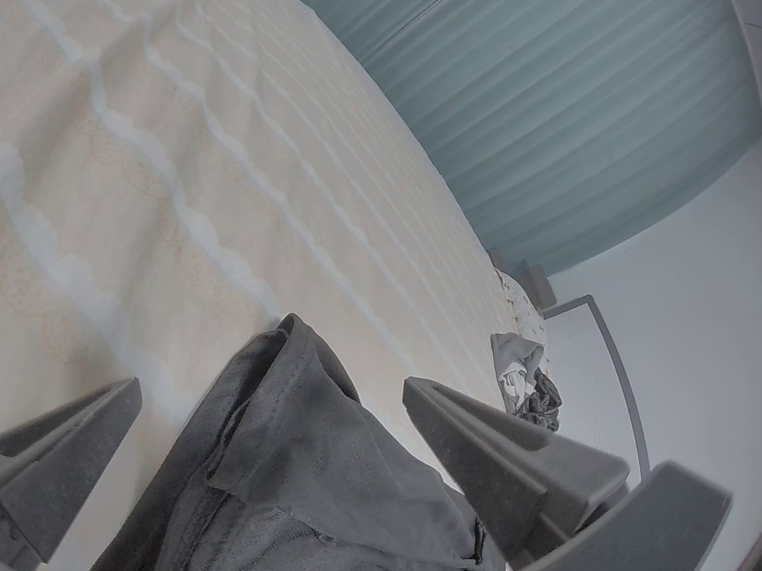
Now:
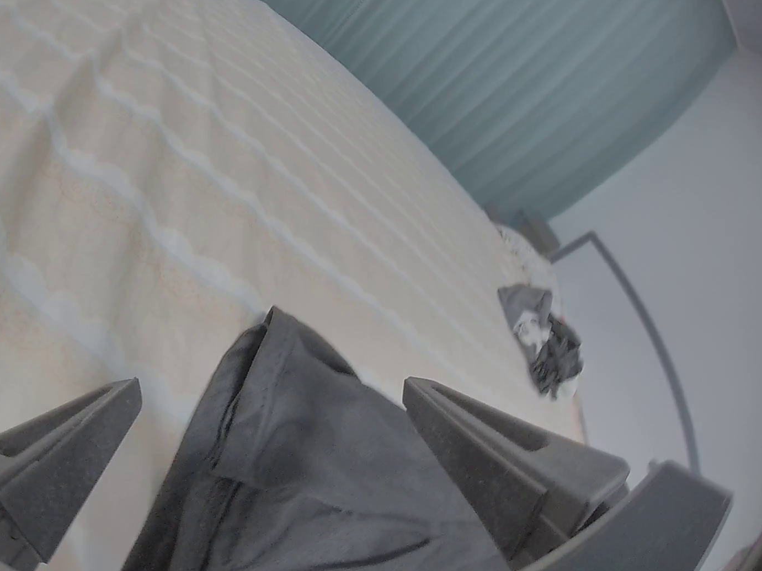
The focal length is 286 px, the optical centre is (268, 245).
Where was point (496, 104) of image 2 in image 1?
[519, 153]
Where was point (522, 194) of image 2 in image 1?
[528, 245]
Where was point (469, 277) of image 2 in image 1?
[468, 318]
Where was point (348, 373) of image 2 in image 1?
[353, 396]
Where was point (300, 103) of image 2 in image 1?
[336, 114]
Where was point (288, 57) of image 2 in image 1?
[330, 67]
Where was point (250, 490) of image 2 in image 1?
[238, 504]
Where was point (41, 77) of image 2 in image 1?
[90, 30]
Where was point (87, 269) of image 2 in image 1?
[105, 238]
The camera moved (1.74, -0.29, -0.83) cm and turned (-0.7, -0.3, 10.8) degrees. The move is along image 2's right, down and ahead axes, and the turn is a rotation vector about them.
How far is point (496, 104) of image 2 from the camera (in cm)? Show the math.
Match in image 1: (519, 153)
Lens distortion: too large to triangulate
Estimated depth ≈ 112.8 cm
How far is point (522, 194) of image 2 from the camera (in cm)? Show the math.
Match in image 1: (528, 245)
Lens distortion: too large to triangulate
Estimated depth ≈ 134.8 cm
